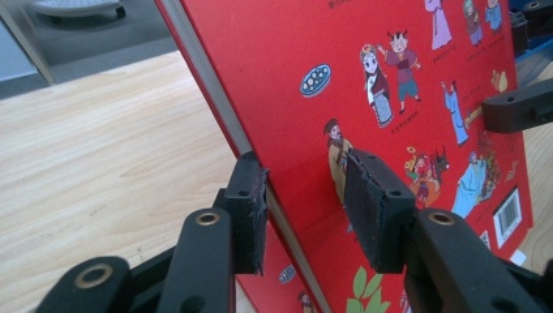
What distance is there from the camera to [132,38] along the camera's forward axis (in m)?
1.517

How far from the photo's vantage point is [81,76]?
4.239ft

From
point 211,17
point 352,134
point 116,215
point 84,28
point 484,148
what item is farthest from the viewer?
point 84,28

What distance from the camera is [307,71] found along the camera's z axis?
9.0cm

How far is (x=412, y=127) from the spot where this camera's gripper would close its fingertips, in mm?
52

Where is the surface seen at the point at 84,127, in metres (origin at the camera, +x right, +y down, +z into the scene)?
(-0.211, -0.032, 0.309)

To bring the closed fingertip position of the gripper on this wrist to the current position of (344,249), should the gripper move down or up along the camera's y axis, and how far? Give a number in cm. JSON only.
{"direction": "down", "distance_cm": 2.7}

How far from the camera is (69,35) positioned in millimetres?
1497

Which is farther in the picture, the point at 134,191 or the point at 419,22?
the point at 134,191

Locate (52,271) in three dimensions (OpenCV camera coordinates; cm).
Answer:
(-17.0, 8.8, 21.3)

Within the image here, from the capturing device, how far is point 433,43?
0.125m

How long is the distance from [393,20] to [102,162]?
0.285 m

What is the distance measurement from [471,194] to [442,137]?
0.051 metres

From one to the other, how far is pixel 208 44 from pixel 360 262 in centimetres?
9.2

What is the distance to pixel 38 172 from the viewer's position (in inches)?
10.55

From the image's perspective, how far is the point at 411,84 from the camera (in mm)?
116

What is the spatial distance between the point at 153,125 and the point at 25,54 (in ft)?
4.118

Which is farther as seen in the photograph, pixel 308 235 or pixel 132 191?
pixel 132 191

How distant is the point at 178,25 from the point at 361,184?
0.069m

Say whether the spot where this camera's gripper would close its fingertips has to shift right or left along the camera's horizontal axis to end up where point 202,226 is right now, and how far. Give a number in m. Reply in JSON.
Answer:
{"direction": "left", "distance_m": 0.027}

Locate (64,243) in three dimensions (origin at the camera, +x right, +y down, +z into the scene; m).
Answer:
(-0.171, 0.071, 0.227)

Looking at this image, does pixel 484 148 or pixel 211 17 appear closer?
pixel 211 17

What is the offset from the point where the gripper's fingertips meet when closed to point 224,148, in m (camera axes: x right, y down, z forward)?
(-0.065, -0.015, 0.189)

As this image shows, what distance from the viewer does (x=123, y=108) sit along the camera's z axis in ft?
1.087

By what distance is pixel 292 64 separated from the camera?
0.088 m

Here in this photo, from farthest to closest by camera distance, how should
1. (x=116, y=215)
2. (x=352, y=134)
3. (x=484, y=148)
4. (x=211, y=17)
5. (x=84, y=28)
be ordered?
(x=84, y=28) → (x=116, y=215) → (x=484, y=148) → (x=352, y=134) → (x=211, y=17)

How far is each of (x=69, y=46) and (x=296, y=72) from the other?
1.804 m
